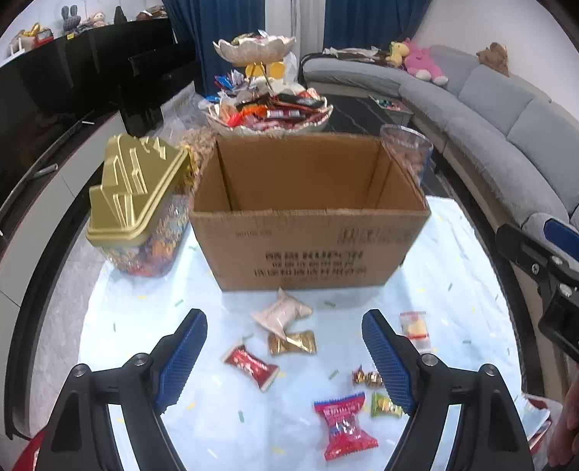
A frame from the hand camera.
(1) Calculate the distance from the jar lid at pixel x=137, y=195 to the wrapped snacks at pixel x=283, y=336.
a) 27 millimetres b) 120 millimetres c) 254 millimetres d) 56 millimetres
Solution: c
(2) Calculate the distance from the cardboard box at pixel x=310, y=234 to pixel x=330, y=260.
a) 51 millimetres b) 102 millimetres
Solution: a
(3) Which of the two, the cardboard box at pixel x=310, y=234 or the jar lid at pixel x=137, y=195, is further from the camera?
a) the jar lid b) the cardboard box
Solution: a
(4) how far away is pixel x=255, y=269 from pixel x=213, y=80
a) 3759 millimetres b) 2542 millimetres
Solution: b
